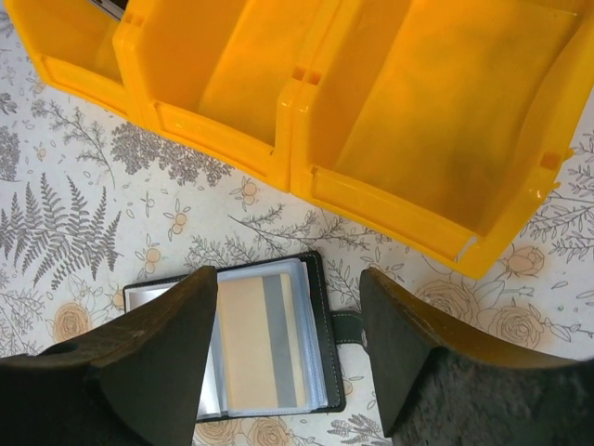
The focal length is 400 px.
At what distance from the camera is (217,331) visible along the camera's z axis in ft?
0.911

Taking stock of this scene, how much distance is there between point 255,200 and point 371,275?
0.171m

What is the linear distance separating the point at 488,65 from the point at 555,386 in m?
0.257

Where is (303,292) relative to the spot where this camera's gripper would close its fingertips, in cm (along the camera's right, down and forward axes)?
(0.7, 2.6, 11.6)

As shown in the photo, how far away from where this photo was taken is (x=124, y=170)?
0.331 m

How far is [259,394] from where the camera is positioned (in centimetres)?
26.4

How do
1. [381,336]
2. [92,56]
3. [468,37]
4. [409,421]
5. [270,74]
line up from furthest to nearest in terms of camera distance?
[92,56]
[270,74]
[468,37]
[381,336]
[409,421]

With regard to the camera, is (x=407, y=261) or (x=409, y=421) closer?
(x=409, y=421)

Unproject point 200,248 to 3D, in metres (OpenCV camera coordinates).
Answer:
(-0.073, 0.019, 0.302)

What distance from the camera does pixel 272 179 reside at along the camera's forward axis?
252 millimetres

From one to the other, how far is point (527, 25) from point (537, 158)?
132 millimetres

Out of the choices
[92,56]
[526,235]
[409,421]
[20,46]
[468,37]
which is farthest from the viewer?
[20,46]

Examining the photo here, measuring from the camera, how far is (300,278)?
0.875 feet

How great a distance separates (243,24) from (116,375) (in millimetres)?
304

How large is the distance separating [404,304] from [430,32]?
0.226 metres

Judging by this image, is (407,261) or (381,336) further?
(407,261)

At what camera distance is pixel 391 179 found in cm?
26.3

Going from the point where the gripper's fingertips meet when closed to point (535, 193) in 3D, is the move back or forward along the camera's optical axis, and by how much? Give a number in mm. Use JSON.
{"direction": "forward", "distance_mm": 21}

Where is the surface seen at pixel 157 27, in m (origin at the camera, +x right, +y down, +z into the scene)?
(-0.087, -0.122, 0.249)

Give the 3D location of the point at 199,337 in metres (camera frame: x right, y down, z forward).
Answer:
(-0.030, 0.035, 0.120)

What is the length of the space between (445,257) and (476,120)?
0.310 ft

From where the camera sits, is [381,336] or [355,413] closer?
[381,336]

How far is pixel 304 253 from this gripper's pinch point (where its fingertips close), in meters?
0.126

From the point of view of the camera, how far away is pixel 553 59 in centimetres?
24.3

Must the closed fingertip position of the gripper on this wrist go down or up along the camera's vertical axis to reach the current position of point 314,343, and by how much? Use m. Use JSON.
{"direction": "down", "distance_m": 0.058}

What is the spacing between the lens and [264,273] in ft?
0.891

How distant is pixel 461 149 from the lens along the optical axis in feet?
0.829
